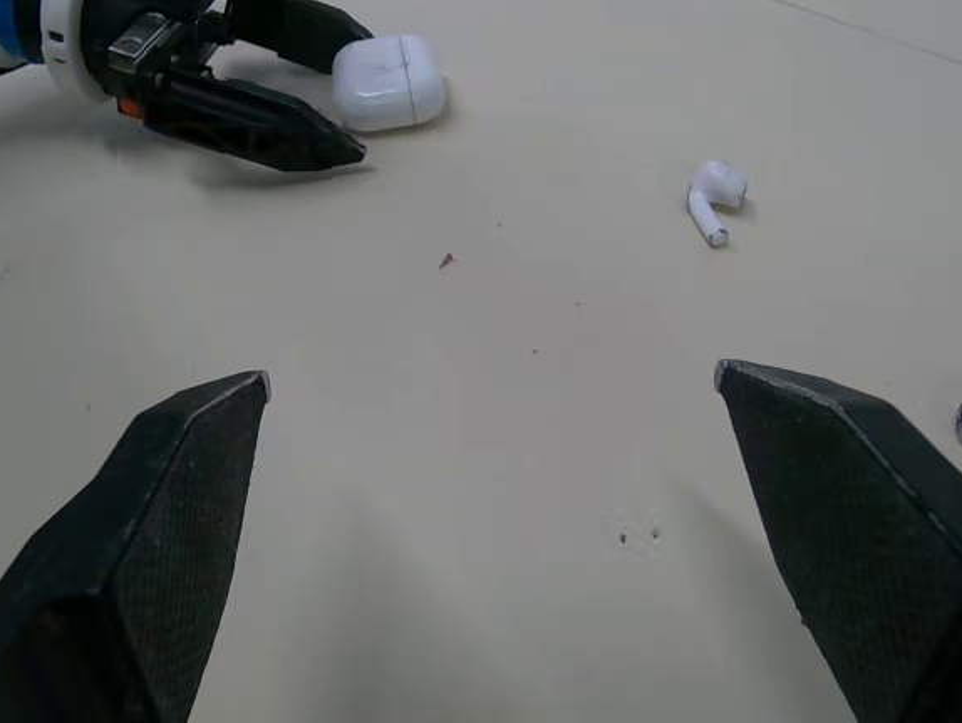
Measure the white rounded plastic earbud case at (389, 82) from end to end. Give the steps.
Actual size ≈ 4.0 cm
Edges: (335, 90), (441, 75)
Apparent size = √((441 - 335)² + (90 - 75)²) = 107 px
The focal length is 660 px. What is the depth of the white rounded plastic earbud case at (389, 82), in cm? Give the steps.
Depth = focal length · actual size / apparent size = 660 · 4.0 / 107 = 24.7 cm
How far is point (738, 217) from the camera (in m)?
0.202
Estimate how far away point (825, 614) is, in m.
0.075
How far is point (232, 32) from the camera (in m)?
0.263
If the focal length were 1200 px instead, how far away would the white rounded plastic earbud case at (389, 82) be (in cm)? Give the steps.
Depth = focal length · actual size / apparent size = 1200 · 4.0 / 107 = 44.9 cm
